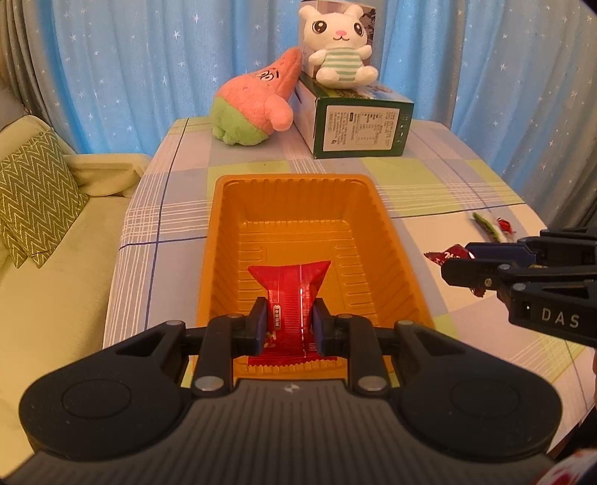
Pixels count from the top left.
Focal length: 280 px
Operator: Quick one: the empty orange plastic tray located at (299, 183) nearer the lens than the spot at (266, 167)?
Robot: yes
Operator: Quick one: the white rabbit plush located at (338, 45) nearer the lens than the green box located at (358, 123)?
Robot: yes
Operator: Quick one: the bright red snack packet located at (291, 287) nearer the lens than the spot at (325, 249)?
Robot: yes
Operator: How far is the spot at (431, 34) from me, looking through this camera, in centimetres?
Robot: about 59 centimetres
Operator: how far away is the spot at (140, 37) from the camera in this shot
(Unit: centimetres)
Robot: about 65 centimetres
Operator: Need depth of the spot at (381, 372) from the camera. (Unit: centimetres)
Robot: about 6 centimetres
